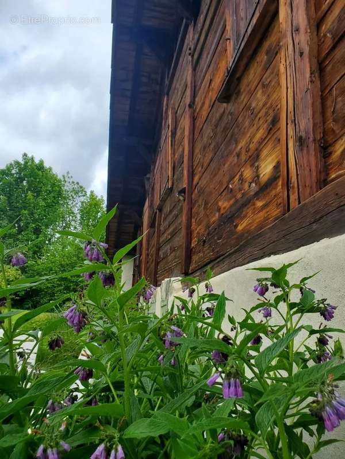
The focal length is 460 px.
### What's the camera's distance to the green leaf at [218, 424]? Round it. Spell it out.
eighty-six centimetres

